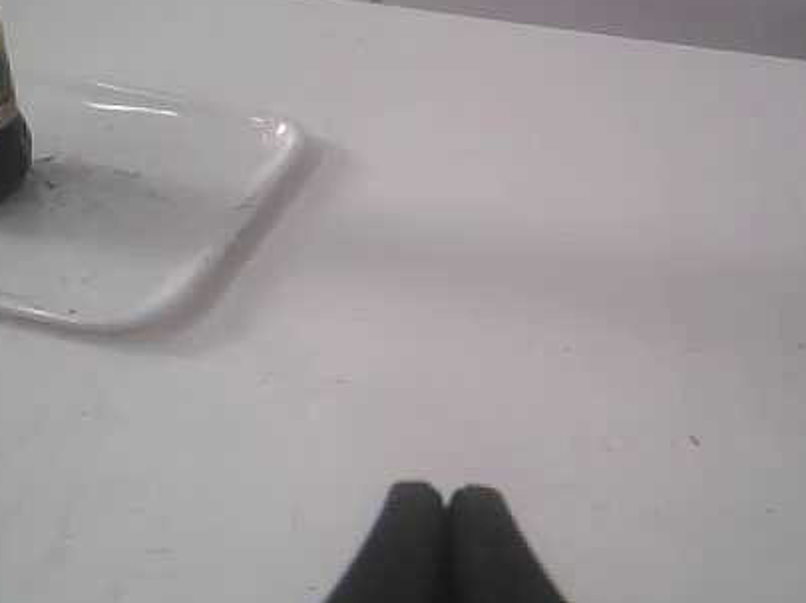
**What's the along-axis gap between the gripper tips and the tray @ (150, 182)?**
365 mm

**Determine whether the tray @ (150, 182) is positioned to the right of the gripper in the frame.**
no

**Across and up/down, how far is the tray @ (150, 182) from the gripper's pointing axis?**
138 mm left, 40 mm down

